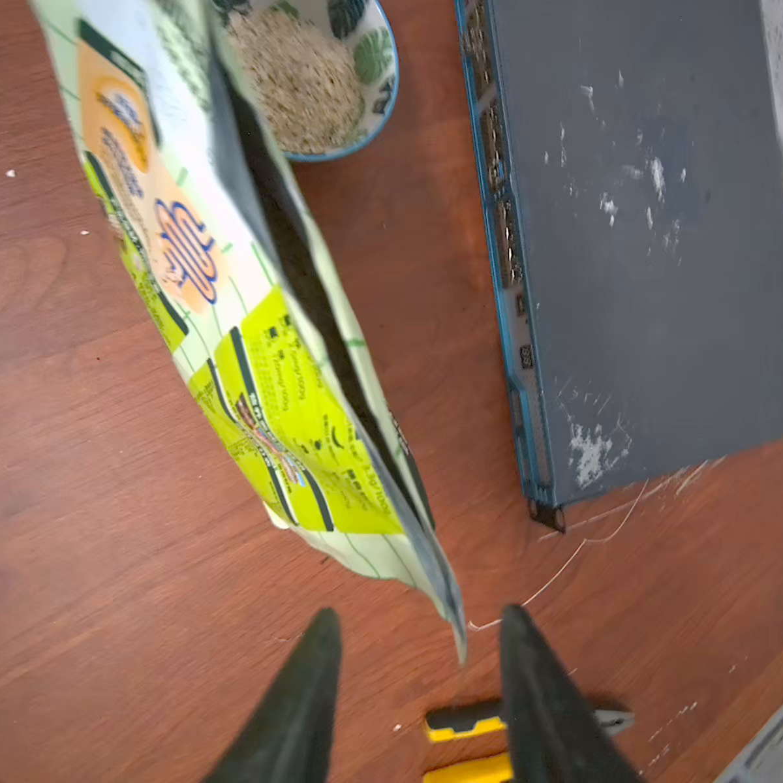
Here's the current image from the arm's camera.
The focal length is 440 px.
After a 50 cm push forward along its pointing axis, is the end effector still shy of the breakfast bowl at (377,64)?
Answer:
no
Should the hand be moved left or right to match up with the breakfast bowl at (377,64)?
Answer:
left
